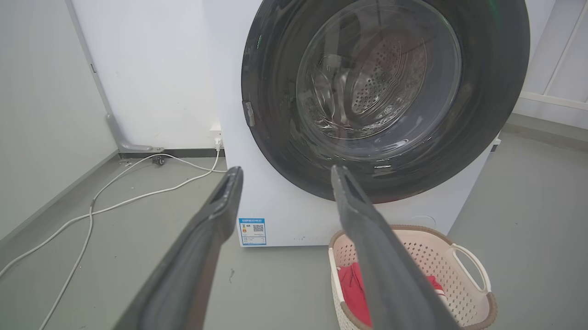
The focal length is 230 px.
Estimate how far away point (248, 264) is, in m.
0.657
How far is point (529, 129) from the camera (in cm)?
135.9
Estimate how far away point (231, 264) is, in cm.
65.6
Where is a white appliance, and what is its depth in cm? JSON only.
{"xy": [292, 217], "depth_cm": 60.6}
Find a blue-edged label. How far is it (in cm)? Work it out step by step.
Pixel: (251, 226)
Opposite edges: (240, 232), (265, 231)
Apparent size = √((265 - 240)² + (232 - 231)²) = 25 px
Real size ≈ 7.0 cm
Depth = focal length · real size / apparent size = 230 · 7.0 / 25 = 64.4 cm
